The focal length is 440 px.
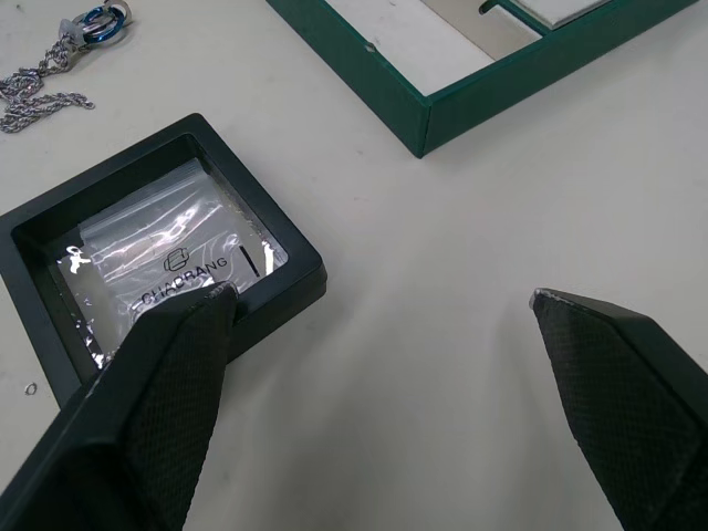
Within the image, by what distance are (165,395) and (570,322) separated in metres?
0.076

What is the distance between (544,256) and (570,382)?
0.052 meters

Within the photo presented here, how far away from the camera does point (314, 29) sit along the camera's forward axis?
0.162 metres

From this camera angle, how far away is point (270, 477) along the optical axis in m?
0.103

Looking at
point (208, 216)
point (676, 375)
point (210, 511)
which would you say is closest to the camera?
point (676, 375)

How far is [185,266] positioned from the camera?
12.2cm

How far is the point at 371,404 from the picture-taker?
0.110m

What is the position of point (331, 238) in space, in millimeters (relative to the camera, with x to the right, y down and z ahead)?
(-6, -9, 133)

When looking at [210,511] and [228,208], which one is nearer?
[210,511]

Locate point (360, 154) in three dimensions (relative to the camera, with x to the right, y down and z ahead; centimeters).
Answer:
(0.3, -3.9, 14.9)

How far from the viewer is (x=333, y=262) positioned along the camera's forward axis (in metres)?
0.129

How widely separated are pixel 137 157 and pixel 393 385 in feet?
0.327

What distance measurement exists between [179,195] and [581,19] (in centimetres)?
14.5

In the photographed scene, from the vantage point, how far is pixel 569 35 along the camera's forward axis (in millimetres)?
141

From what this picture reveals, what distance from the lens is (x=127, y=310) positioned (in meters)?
0.118

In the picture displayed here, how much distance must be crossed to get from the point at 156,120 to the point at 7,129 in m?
0.057

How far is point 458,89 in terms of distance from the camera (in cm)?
12.8

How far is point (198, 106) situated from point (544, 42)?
0.124 meters

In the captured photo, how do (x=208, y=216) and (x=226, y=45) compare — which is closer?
(x=208, y=216)

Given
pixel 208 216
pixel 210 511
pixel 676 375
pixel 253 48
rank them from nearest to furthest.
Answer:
pixel 676 375
pixel 210 511
pixel 208 216
pixel 253 48

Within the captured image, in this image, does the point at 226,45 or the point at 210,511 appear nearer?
the point at 210,511

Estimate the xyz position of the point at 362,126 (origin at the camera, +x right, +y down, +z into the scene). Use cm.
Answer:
(0.4, -5.1, 15.5)

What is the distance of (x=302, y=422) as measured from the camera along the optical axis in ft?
0.357
